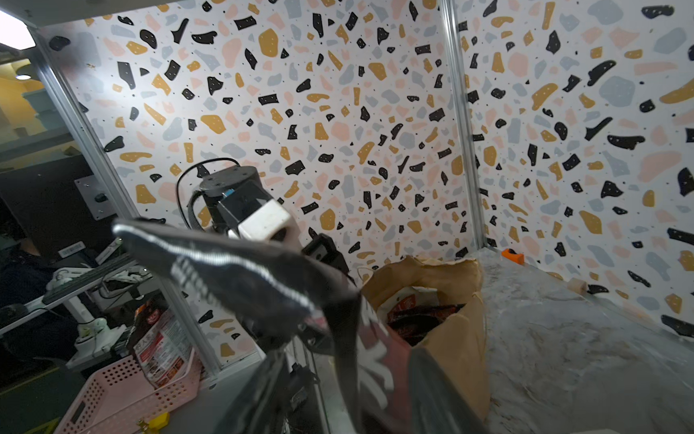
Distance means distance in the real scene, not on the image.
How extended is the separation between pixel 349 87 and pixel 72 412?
1159 mm

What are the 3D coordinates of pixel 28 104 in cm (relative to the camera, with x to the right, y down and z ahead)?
(-77.4, -25.5, 65.1)

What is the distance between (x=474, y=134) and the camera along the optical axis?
35.13 inches

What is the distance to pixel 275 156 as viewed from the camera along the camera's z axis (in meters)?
0.785

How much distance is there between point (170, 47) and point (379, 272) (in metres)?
0.709

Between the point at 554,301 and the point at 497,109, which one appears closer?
the point at 554,301

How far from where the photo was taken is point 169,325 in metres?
0.805

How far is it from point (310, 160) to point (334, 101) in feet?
0.587

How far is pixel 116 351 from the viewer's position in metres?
1.056

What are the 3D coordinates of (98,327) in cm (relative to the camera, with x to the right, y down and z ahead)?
(-102.1, 42.2, 112.9)

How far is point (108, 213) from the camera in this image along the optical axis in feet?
2.528

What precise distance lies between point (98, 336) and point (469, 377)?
142.2cm

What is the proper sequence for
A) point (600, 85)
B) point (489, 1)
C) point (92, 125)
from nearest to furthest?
point (600, 85)
point (92, 125)
point (489, 1)

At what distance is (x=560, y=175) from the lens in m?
0.681

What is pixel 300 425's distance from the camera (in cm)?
61.6

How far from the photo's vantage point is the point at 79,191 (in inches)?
28.63

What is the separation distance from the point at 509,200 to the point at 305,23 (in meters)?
0.786

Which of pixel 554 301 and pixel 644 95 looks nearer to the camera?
pixel 644 95

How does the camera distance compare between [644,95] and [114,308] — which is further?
[114,308]

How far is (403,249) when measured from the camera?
972 millimetres

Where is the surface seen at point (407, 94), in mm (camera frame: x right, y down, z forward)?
(194, -364, 846)

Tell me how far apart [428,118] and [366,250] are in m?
0.463

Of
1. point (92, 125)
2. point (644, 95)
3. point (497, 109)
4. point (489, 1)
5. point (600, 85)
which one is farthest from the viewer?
point (497, 109)
